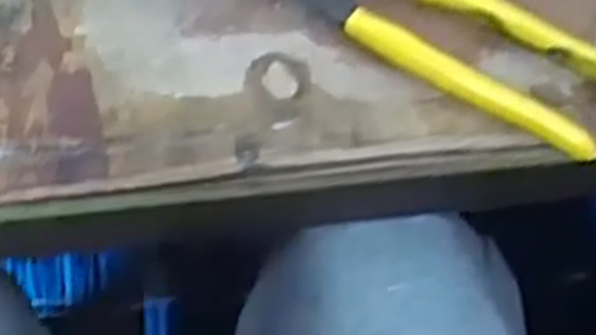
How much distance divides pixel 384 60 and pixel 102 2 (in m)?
0.118

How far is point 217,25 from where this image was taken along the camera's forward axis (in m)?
0.431

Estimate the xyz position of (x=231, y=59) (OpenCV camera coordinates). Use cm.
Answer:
(-2.7, -4.4, 42.2)

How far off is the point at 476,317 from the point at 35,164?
187 millimetres

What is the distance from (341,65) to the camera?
425mm

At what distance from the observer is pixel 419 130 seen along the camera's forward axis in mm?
407

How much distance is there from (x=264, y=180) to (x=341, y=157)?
30 millimetres

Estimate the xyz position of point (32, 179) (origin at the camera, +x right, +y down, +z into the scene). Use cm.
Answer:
(-9.9, 0.4, 38.4)

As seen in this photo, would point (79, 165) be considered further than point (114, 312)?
No

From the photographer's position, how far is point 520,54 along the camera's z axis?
43.1 cm

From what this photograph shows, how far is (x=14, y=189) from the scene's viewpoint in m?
0.381

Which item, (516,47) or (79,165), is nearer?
(79,165)

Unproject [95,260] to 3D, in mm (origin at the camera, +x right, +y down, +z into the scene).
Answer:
(-208, 96, 1065)

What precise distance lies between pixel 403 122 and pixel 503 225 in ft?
2.290

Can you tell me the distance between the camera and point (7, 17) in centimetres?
41.9

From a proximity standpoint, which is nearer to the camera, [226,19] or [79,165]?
[79,165]

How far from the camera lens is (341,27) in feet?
1.415

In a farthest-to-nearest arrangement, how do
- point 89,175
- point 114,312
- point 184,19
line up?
1. point 114,312
2. point 184,19
3. point 89,175

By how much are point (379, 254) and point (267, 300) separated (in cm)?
5.6

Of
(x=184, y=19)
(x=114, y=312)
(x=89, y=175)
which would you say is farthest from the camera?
(x=114, y=312)

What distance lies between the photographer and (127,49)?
0.418 metres

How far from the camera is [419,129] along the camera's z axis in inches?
16.04

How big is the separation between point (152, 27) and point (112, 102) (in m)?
0.041
